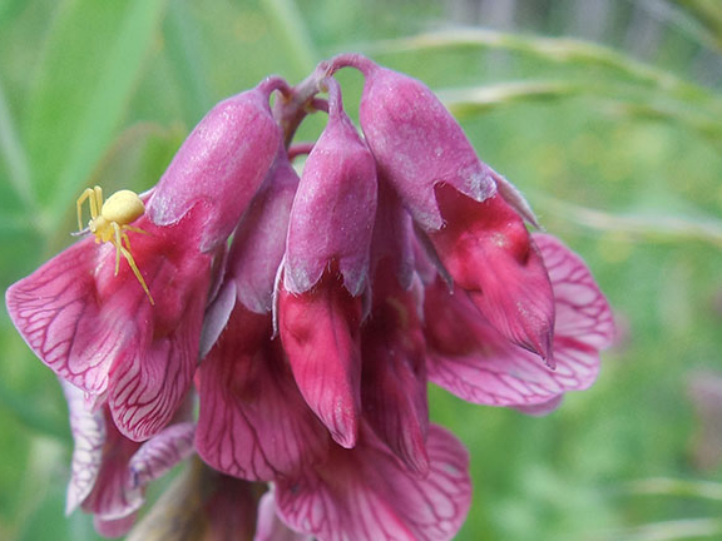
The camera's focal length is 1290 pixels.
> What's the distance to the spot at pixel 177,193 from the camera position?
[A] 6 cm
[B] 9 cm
[B] 9 cm
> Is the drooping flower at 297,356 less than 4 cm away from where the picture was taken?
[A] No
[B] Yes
[A] No
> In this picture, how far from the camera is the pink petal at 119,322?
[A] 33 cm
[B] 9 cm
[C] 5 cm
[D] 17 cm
[B] 9 cm
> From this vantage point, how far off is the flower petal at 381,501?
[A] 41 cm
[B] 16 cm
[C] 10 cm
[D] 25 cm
[C] 10 cm
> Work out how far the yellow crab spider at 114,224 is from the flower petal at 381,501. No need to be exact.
3 cm
